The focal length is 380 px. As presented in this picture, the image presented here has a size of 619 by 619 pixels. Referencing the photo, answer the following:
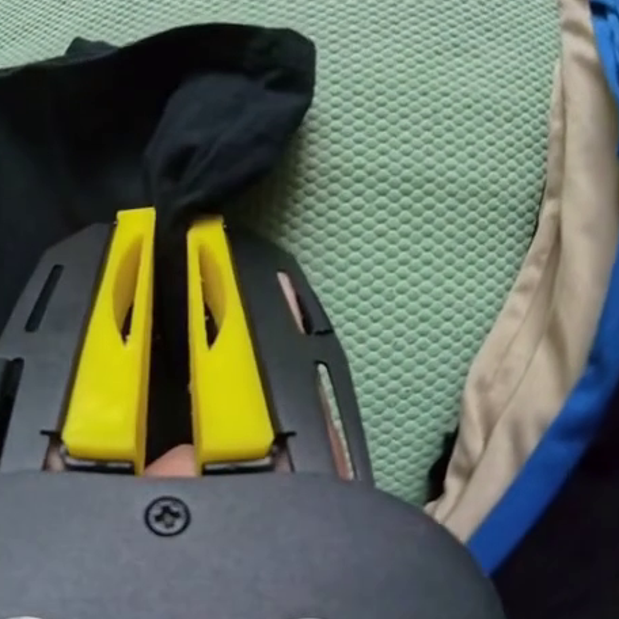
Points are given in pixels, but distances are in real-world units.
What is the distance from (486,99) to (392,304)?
133 mm

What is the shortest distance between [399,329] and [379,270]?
0.032 meters

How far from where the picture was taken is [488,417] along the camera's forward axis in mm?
160

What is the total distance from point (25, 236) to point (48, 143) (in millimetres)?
64

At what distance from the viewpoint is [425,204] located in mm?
203

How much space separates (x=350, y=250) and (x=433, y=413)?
0.098 m

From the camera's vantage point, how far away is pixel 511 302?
17.9 centimetres

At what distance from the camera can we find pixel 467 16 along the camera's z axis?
0.660 ft

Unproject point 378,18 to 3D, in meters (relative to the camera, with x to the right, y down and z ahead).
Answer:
(0.057, -0.175, 0.199)

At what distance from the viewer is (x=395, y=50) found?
0.200m

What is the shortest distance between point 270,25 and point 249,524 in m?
0.254

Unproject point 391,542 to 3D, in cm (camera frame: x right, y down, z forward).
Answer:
(1.5, 3.6, 5.6)

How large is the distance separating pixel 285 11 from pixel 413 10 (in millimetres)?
84

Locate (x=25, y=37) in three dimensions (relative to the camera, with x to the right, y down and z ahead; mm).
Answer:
(-218, -219, 192)

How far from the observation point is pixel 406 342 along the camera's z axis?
205 mm

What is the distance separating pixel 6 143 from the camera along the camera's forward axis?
182 mm

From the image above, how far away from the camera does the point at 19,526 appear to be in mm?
40

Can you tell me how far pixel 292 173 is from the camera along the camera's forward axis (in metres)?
0.200
